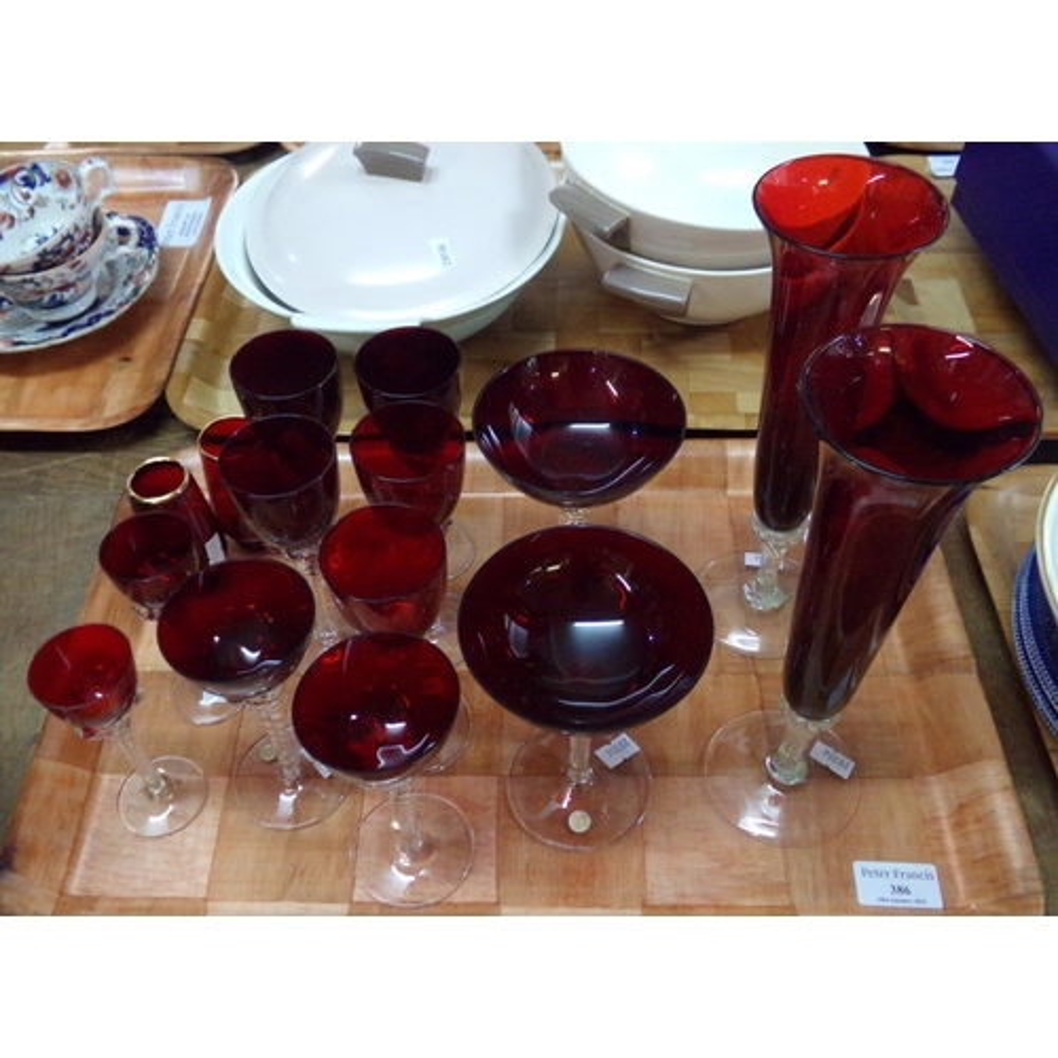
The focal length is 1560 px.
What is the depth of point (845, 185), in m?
0.740
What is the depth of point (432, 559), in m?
0.735
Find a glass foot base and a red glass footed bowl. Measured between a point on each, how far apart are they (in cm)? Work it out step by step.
Glass foot base: pixel (769, 796), depth ≈ 75.6 cm
Red glass footed bowl: pixel (585, 629), depth ≈ 72.2 cm
Gap across the image ≈ 12.3 cm
Depth gap = 75.6 - 72.2 = 3.4 cm
Straight-line distance = sqrt(gap across the image^2 + depth gap^2) = sqrt(12.3^2 + 3.4^2) = 12.8 cm
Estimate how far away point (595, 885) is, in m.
0.727
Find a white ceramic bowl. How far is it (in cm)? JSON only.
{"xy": [350, 324], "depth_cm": 89.0}
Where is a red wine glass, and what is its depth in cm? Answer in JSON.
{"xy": [868, 553], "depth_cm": 64.0}
